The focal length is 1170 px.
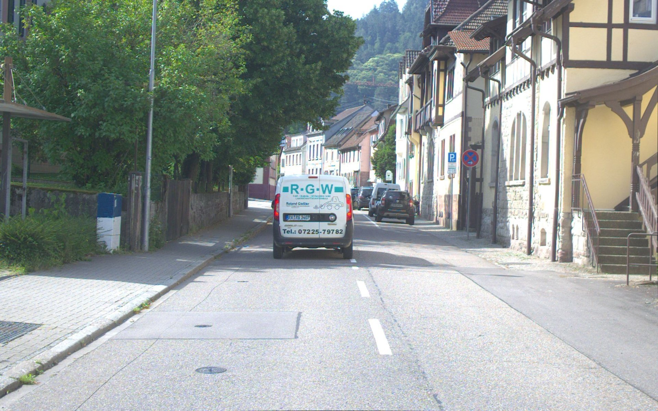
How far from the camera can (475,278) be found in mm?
21362

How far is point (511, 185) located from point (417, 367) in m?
26.9

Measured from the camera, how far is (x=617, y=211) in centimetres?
2682

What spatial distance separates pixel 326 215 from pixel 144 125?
4.26 metres

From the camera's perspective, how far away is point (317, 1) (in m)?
41.2

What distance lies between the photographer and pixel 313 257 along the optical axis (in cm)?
2596

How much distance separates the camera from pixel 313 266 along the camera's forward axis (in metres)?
23.1

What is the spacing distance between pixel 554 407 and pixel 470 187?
40.6 m

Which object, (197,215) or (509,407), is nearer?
(509,407)

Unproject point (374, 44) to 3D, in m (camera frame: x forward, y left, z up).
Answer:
(42.87, -1.75, 5.69)

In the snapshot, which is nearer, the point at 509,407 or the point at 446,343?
the point at 509,407

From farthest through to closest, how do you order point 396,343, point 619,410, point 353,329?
point 353,329
point 396,343
point 619,410

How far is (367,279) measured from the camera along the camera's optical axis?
20.1 meters

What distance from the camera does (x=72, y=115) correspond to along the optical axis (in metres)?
22.9

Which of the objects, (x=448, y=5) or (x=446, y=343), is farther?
(x=448, y=5)

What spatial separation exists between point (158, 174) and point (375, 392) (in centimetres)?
1639

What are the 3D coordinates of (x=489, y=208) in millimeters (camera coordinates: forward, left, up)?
(46790, -6465, -299)

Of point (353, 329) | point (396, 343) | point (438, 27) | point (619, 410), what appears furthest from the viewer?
point (438, 27)

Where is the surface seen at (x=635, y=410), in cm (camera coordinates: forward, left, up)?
(862, -226, -153)

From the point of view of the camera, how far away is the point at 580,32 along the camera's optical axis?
87.9ft

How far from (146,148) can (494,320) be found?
13.2 meters

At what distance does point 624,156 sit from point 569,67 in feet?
7.85

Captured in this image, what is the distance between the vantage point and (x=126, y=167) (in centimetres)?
2664
